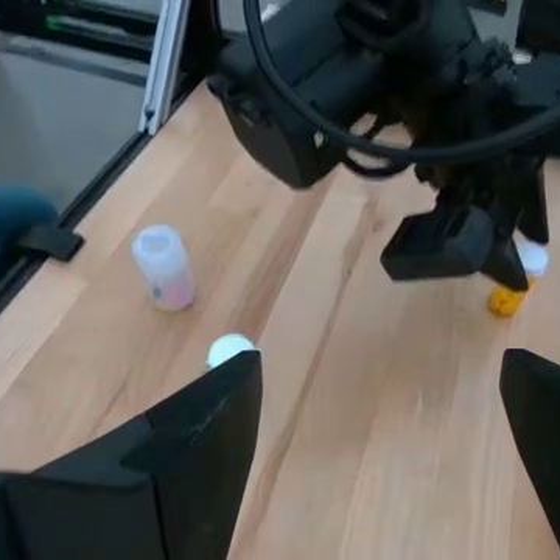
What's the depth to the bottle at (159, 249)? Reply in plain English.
Close to 12.9 inches.
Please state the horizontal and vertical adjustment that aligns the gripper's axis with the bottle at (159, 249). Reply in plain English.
Move 4.9 inches to the left and 1.6 inches down.
